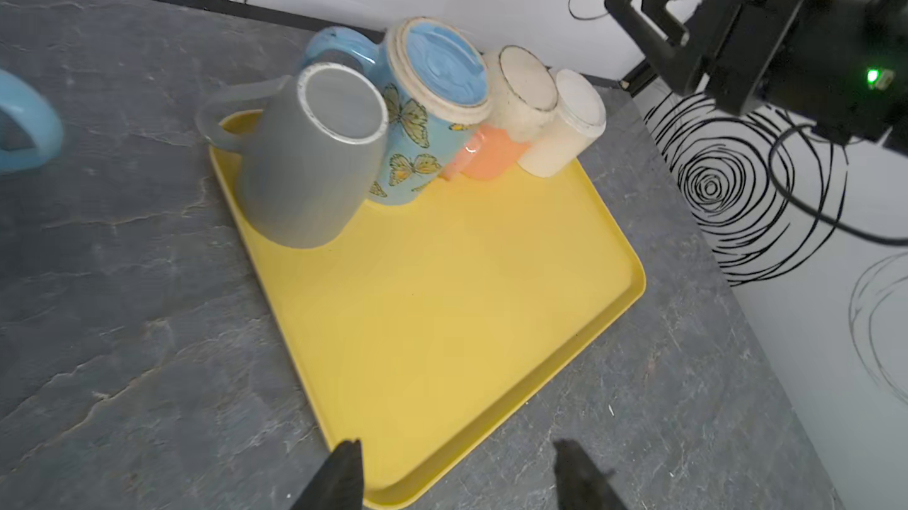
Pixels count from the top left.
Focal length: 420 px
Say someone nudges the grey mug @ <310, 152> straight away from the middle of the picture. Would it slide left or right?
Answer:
Left
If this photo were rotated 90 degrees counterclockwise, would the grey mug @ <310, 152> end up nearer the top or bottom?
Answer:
Bottom
